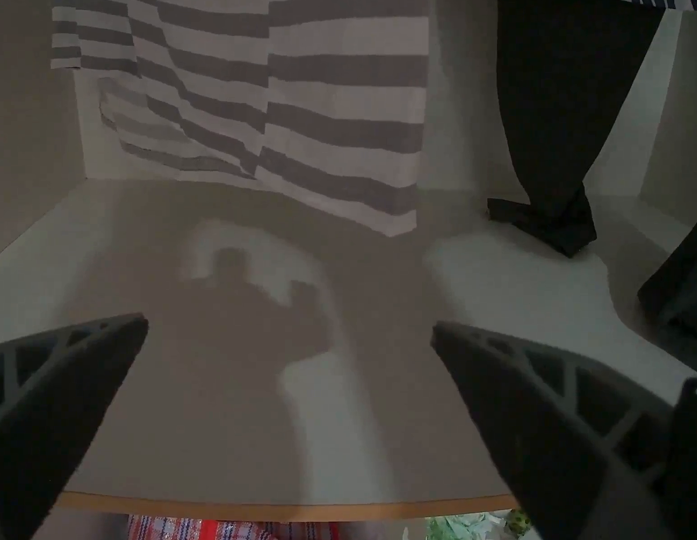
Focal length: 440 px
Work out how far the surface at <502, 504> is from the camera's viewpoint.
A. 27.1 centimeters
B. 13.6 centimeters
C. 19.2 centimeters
A. 27.1 centimeters
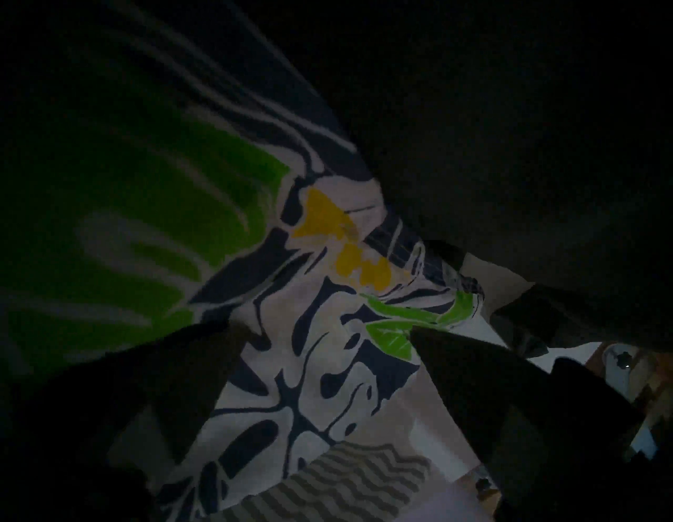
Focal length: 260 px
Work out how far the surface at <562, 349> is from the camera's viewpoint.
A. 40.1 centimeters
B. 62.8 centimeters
A. 40.1 centimeters
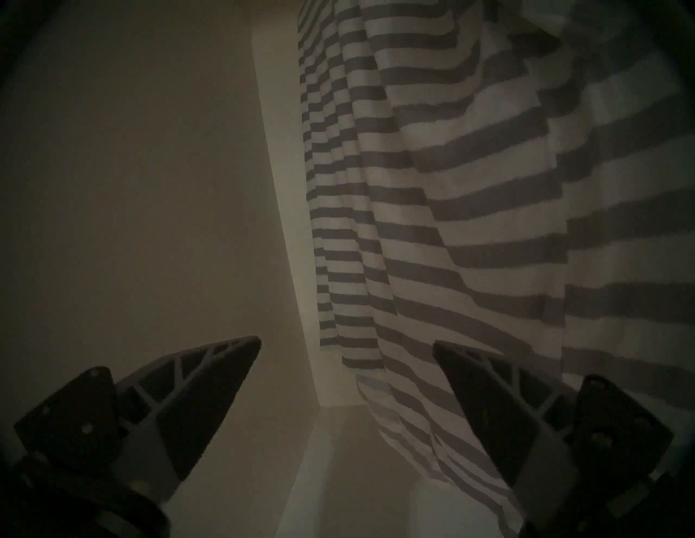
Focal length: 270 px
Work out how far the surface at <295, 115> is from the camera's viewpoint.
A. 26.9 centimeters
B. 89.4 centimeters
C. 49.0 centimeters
C. 49.0 centimeters
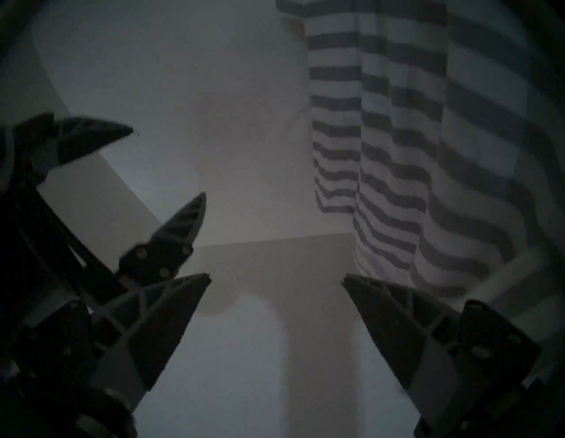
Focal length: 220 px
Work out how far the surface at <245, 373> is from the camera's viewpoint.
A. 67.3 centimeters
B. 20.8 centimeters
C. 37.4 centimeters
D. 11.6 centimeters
C. 37.4 centimeters
